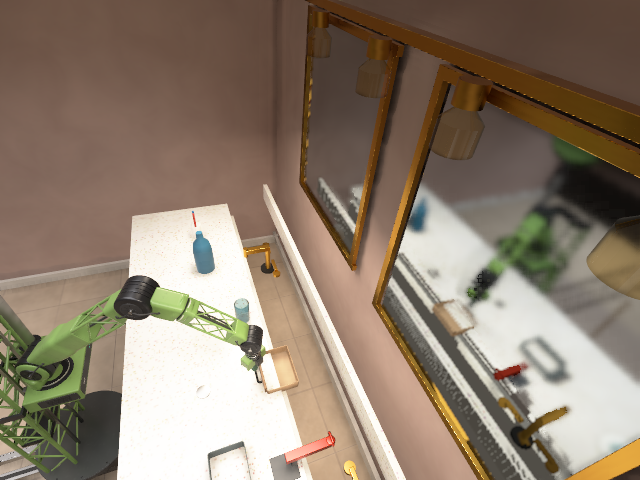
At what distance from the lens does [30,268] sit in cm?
300.0

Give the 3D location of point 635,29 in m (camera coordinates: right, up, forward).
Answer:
(0.550, 0.367, 0.591)

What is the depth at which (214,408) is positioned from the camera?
4.794ft

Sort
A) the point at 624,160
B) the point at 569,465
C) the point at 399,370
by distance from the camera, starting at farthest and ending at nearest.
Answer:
the point at 399,370 > the point at 569,465 > the point at 624,160

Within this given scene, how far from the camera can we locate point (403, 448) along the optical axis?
1715 millimetres

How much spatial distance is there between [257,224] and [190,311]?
2396 millimetres

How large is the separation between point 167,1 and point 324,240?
184.7 cm

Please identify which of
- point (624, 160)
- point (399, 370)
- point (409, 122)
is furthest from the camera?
point (399, 370)

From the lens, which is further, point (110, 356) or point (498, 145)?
point (110, 356)

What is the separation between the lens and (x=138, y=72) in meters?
2.368

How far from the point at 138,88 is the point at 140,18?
443 millimetres

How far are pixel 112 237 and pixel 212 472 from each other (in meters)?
2.507

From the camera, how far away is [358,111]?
151.9 centimetres

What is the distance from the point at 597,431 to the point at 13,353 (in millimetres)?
2081

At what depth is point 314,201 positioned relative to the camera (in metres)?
2.272

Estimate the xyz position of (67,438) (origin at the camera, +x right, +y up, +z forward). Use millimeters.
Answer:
(-1424, -1120, 1911)

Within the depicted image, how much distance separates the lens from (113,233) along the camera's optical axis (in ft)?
10.070

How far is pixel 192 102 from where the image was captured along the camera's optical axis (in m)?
2.612

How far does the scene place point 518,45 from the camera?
2.604 ft

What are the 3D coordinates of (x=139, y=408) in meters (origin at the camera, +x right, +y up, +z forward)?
(-0.765, -0.714, 1.436)

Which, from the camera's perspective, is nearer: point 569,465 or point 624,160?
point 624,160

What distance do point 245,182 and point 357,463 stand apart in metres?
2.429

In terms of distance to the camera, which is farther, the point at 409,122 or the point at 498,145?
the point at 409,122
